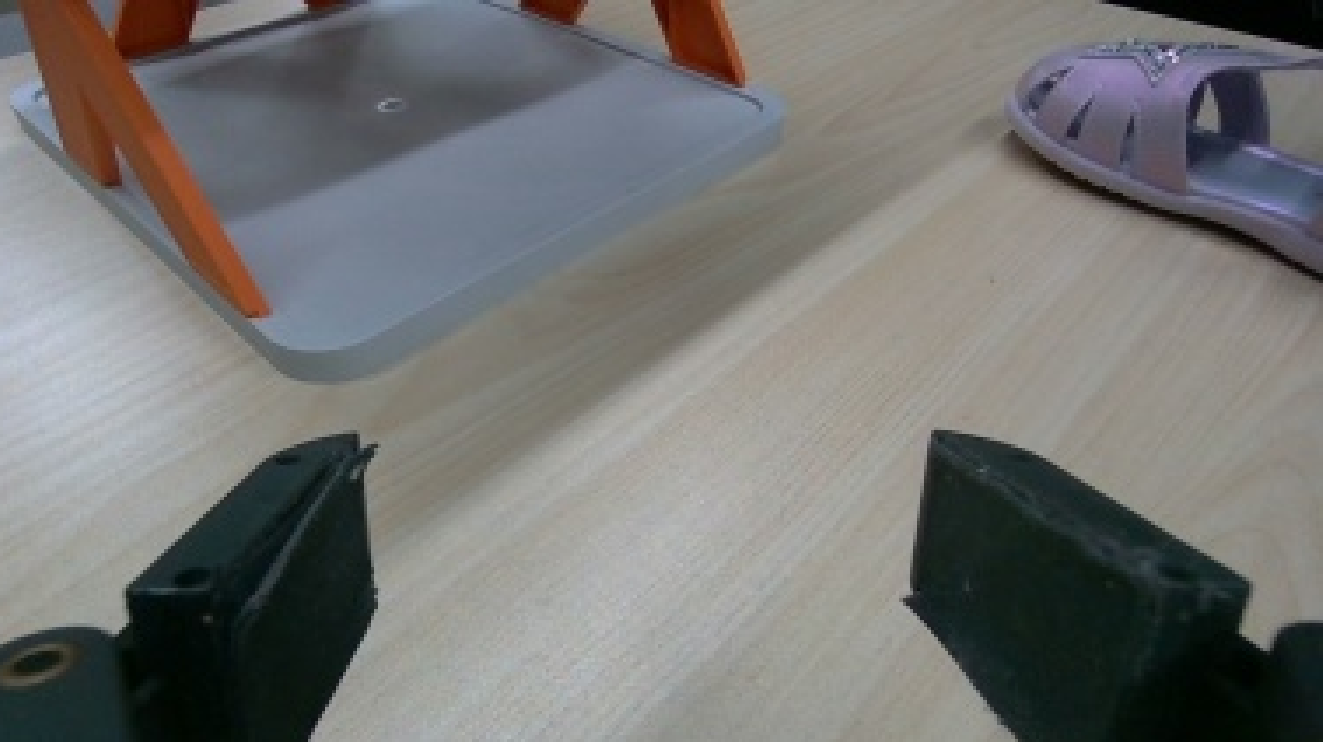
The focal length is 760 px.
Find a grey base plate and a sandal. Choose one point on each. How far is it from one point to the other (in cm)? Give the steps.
Grey base plate: at (428, 141), depth: about 30.3 cm
Sandal: at (1107, 99), depth: about 28.5 cm
Offset in the image plane: about 26.0 cm
Depth offset = 30.3 - 28.5 = 1.8 cm
Straight-line distance = sqrt(offset in the image plane^2 + depth offset^2) = sqrt(26.0^2 + 1.8^2) = 26.1 cm
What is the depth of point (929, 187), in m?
0.300
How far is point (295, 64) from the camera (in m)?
0.357
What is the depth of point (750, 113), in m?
0.322
